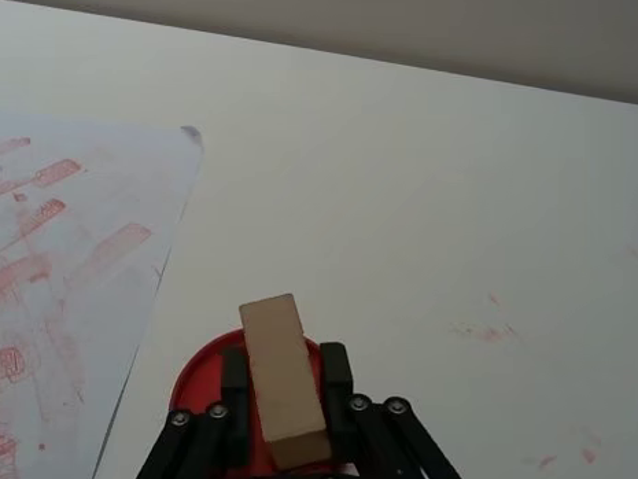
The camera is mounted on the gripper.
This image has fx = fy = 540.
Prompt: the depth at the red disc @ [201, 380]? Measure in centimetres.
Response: It's about 18.5 centimetres away.

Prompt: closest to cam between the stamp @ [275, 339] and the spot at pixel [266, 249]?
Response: The stamp @ [275, 339] is closest.

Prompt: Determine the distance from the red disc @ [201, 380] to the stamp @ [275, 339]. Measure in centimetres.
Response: Estimated: 3.9 centimetres.

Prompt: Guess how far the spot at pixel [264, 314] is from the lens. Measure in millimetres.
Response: Its depth is about 169 millimetres.

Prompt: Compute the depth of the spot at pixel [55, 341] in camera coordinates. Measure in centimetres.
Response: Somewhere near 20.0 centimetres.

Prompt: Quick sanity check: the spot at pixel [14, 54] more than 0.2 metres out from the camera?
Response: yes

